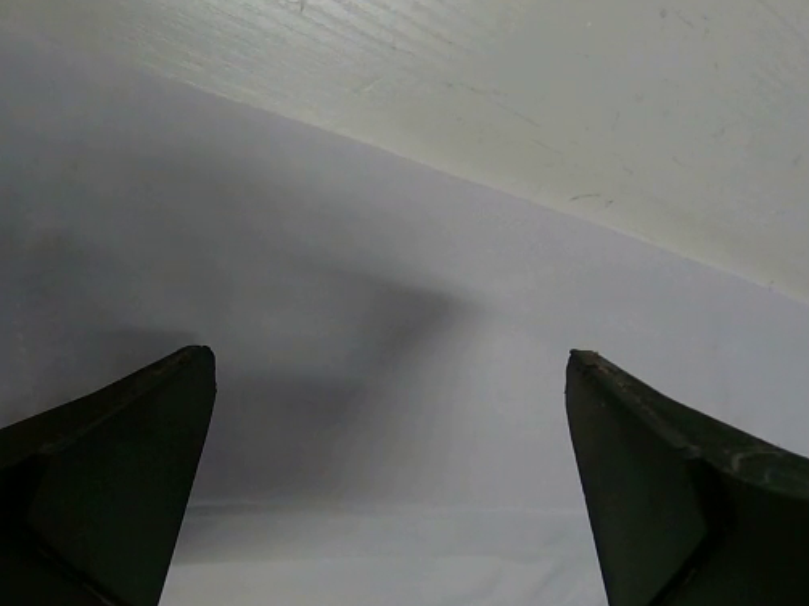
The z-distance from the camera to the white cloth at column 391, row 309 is 17.8 centimeters.
